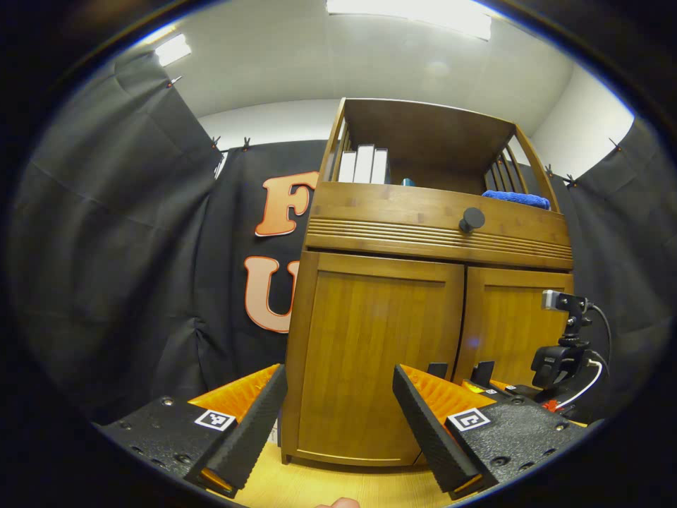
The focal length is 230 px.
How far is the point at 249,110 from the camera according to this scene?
1.572 metres

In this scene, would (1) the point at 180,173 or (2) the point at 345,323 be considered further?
(1) the point at 180,173

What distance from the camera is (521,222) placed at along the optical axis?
33.4 centimetres

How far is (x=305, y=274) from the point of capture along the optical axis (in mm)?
369

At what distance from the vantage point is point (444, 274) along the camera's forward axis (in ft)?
1.104

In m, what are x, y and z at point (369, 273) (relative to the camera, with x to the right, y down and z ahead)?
(0.049, 0.035, 0.354)

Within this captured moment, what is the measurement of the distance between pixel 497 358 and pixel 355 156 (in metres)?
0.619

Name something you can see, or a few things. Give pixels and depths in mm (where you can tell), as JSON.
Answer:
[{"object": "shoe cabinet", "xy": [429, 282], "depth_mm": 340}, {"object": "blue cloth", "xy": [517, 198], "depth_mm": 372}, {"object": "light wooden floor", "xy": [331, 487]}, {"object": "dark round knob", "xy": [472, 219], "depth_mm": 318}]

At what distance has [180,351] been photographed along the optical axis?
0.676 m

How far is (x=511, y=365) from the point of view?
0.927ft

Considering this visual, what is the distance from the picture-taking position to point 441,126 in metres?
0.584

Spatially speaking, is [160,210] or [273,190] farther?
[273,190]

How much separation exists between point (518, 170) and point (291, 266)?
86.8cm

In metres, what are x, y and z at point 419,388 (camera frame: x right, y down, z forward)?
(0.048, 0.090, 0.105)

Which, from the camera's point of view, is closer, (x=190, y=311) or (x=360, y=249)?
(x=360, y=249)

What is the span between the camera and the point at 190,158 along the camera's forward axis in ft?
2.581

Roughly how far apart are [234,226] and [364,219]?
73.5 cm

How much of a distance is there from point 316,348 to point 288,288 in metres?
0.495
